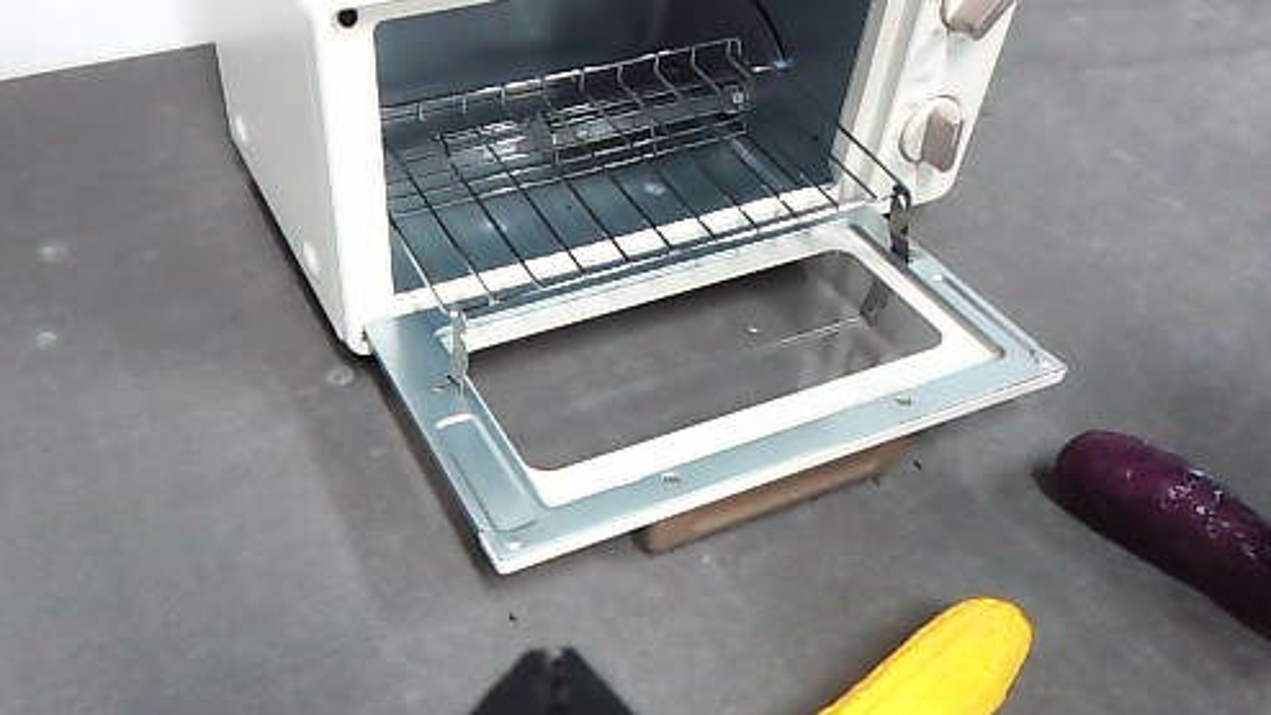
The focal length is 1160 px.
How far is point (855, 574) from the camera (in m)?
0.52
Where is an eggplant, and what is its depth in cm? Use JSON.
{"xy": [1123, 484], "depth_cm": 52.2}
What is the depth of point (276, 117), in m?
0.55
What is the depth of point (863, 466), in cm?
54.5
